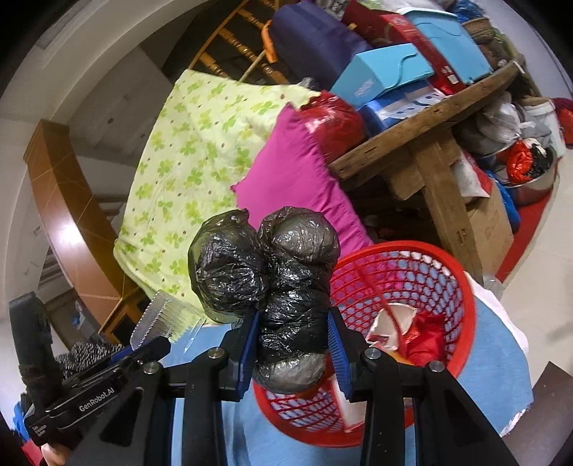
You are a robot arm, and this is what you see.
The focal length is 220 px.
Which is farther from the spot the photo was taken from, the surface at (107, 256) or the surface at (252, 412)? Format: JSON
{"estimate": "surface at (107, 256)"}
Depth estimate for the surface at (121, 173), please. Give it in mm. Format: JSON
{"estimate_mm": 2569}
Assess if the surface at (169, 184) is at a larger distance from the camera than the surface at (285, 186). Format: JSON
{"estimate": true}
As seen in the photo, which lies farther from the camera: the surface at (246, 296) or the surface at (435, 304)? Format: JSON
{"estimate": "surface at (435, 304)"}
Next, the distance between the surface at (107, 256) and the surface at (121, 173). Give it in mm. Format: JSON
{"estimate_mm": 2511}
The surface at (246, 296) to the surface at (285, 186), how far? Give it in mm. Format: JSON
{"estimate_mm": 277}
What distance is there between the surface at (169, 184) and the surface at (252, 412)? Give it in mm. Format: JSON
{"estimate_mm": 1195}
